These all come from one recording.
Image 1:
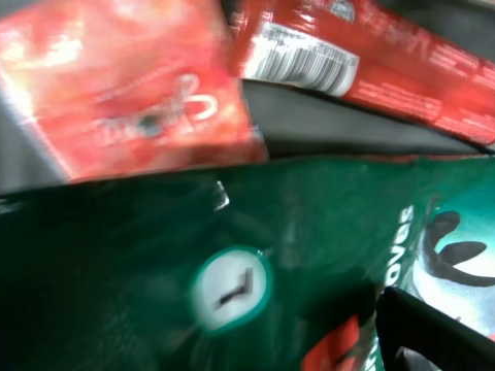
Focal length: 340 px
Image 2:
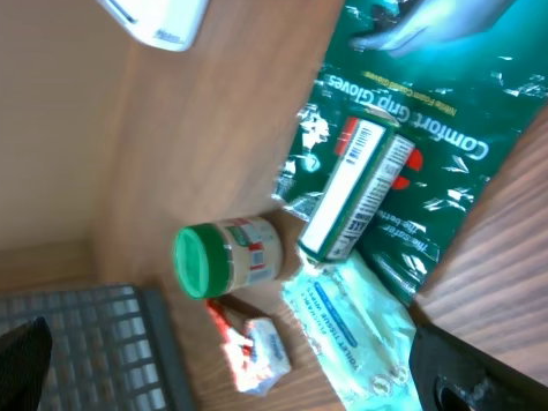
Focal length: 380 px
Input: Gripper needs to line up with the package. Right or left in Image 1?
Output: Left
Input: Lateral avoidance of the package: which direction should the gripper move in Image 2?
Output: Left
